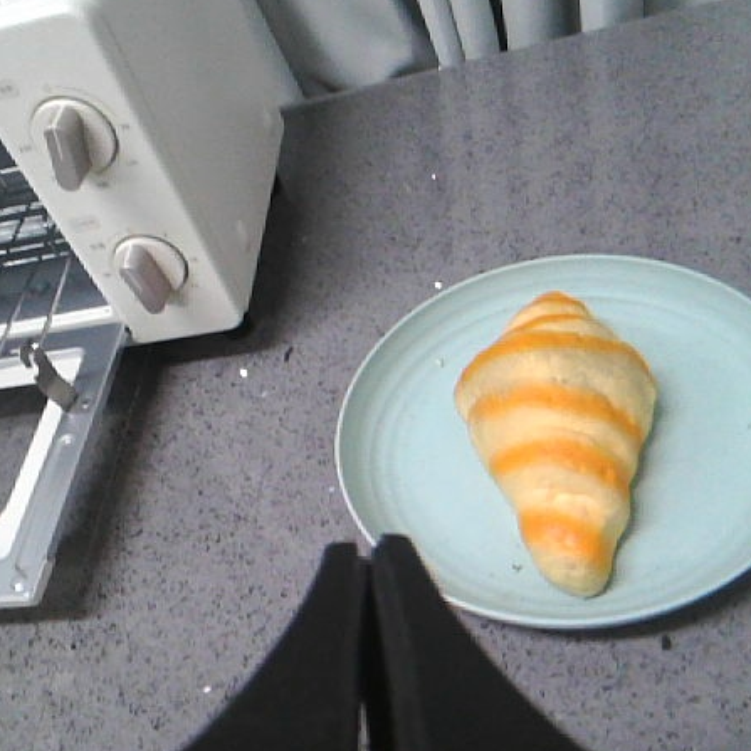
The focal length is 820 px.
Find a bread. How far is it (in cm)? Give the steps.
Position in the image: (556, 402)
Edge pixels: (498, 481), (655, 399)
Apparent span = sqrt((655 - 498)^2 + (481 - 399)^2) = 177 px
True span ≈ 7.4 cm
Depth = focal length * true span / apparent span = 820 * 7.4 / 177 = 34.3 cm
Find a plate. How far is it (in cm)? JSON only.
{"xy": [724, 483], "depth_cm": 33.1}
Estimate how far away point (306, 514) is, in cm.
38.0
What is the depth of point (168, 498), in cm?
40.9
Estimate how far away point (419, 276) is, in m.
0.475
